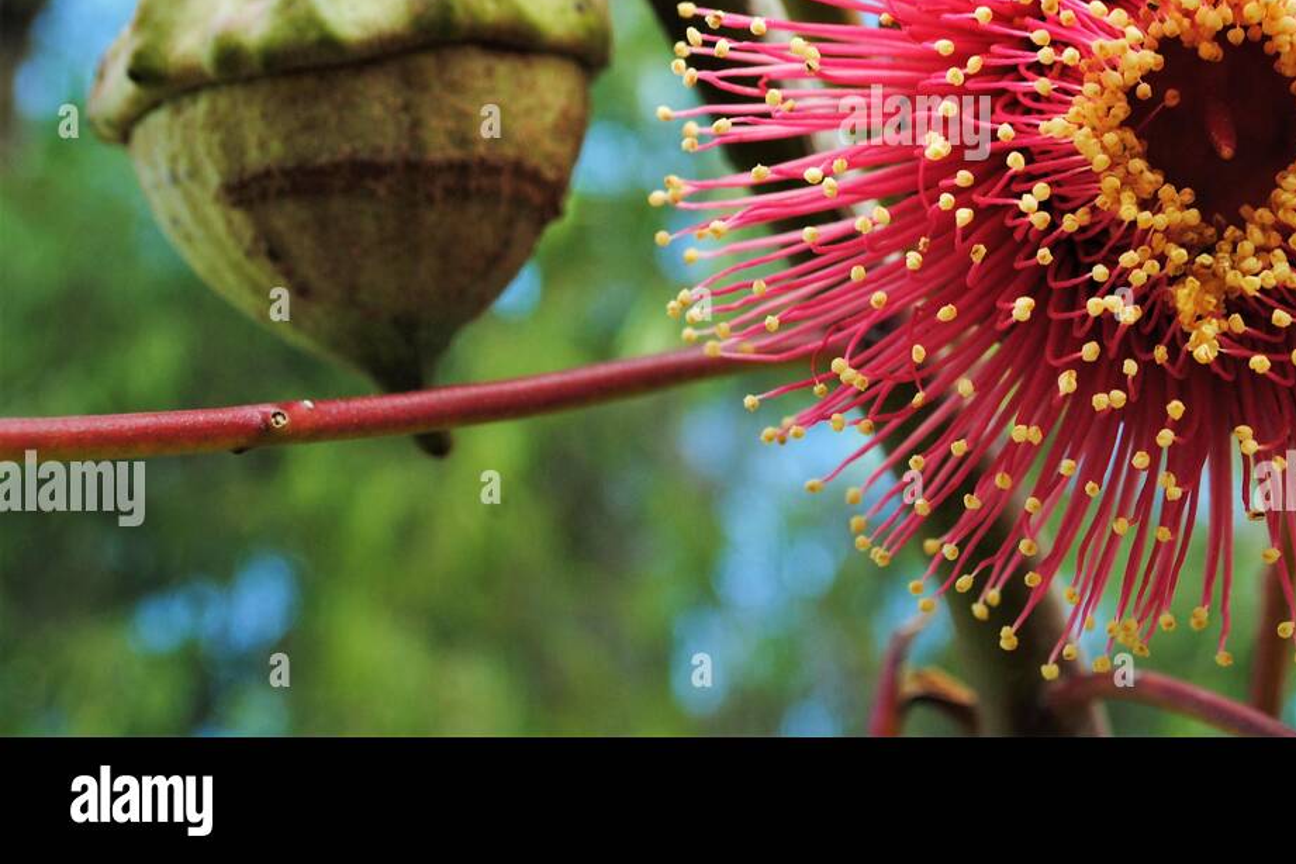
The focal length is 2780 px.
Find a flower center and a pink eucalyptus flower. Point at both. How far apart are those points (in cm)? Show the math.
Flower center: pixel (1220, 127), depth ≈ 17.8 cm
Pink eucalyptus flower: pixel (1223, 132), depth ≈ 17.7 cm
Gap in the image plane ≈ 0.0 cm
Depth gap = 17.8 - 17.7 = 0.1 cm
Total distance = √(gap in the image plane² + depth gap²) = √(0.0² + 0.1²) = 0.1 cm
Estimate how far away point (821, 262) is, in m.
0.18
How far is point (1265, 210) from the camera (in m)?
0.18
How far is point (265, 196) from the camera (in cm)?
18.7
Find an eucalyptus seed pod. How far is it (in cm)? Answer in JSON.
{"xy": [353, 102], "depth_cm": 18.5}
